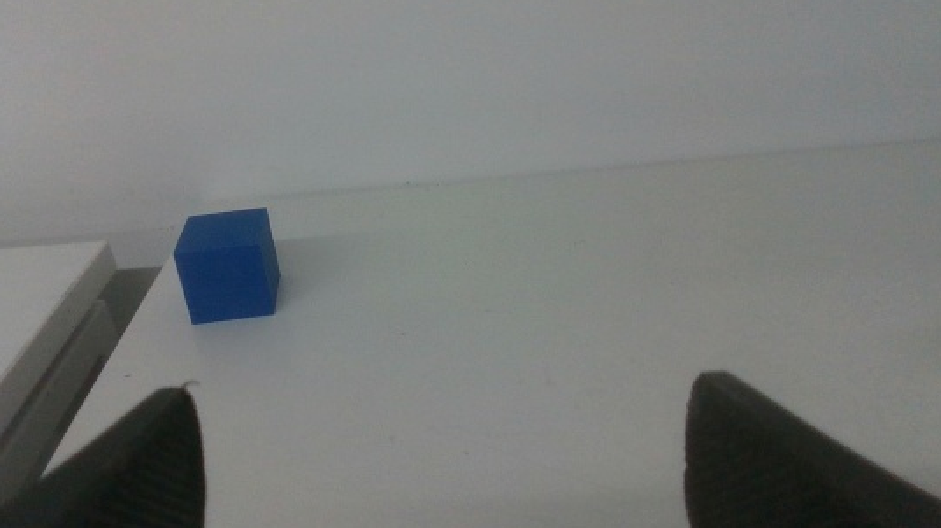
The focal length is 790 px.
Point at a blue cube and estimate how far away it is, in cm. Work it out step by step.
Location: (229, 264)
Edge pixels: (220, 212), (233, 318)
Apparent size = √((233 − 220)² + (318 − 212)²) = 107 px
Real size ≈ 6.9 cm
Depth = focal length × real size / apparent size = 790 × 6.9 / 107 = 50.9 cm
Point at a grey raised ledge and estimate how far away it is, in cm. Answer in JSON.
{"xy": [23, 383], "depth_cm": 46.1}
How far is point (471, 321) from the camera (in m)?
0.461
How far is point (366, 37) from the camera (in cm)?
58.7
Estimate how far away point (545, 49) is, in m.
0.592
